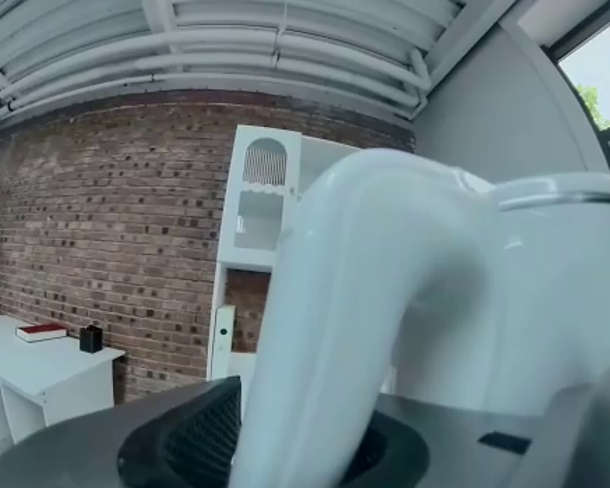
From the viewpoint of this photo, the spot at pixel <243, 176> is 90.2 cm away.
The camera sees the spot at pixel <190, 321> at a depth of 100.3 cm.
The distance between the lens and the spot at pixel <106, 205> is 100.2 cm.
